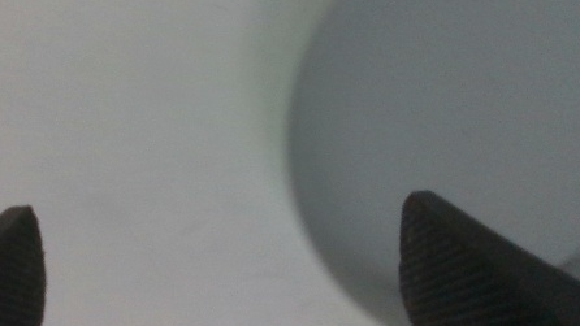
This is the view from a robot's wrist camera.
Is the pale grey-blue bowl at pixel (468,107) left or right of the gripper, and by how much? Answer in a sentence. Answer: To be in line with the pale grey-blue bowl at pixel (468,107), the fingertips should slide 4.2 inches to the right.
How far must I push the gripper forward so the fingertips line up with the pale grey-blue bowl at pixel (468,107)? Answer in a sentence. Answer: Depth-wise, along the approach, the pale grey-blue bowl at pixel (468,107) lies in front of the fingers by 5.2 inches.
